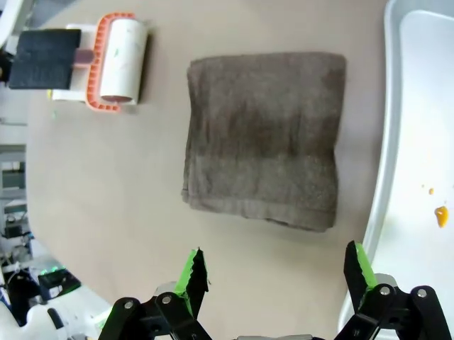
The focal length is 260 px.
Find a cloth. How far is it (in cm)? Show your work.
Location: (266, 138)
Edges: (256, 219), (267, 53)
Apparent size = sqrt((267 - 256)^2 + (219 - 53)^2) = 166 px
True size: about 15.6 cm
Distance from the camera = focal length * true size / apparent size = 260 * 15.6 / 166 = 24.4 cm
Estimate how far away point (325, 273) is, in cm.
22.0
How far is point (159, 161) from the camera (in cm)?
30.7
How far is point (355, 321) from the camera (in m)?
0.066
